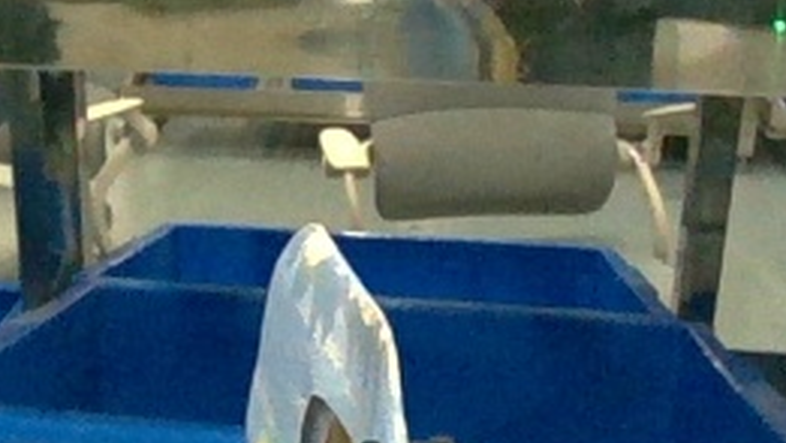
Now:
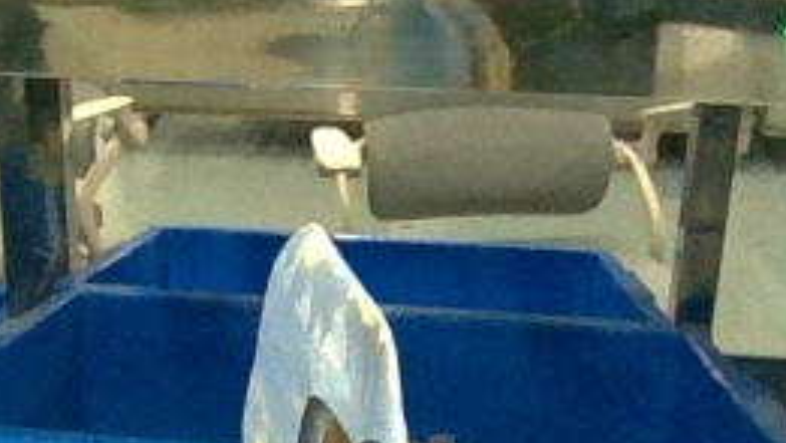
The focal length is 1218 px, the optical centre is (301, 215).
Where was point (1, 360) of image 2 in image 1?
[23, 347]
